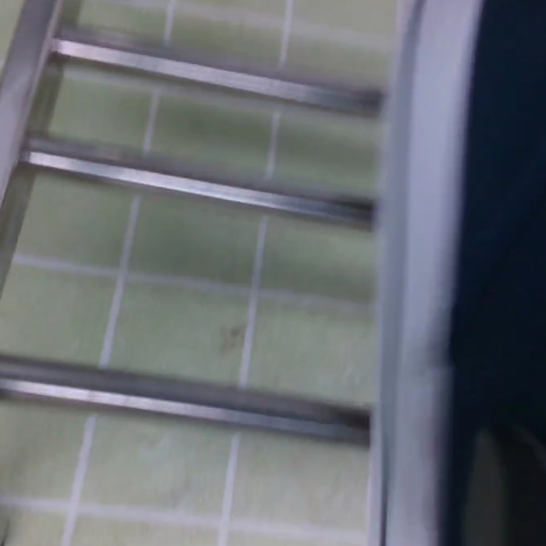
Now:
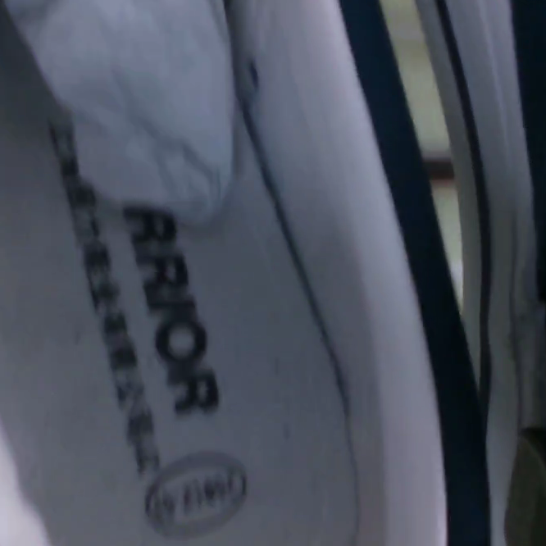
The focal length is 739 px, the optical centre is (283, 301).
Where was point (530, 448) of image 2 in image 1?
on the gripper
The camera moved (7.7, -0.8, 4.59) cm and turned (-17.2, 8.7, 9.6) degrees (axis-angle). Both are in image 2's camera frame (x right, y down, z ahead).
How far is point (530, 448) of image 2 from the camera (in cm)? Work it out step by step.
Match in image 1: it moves with the camera, so can't triangulate
Depth ~ 10.8 cm
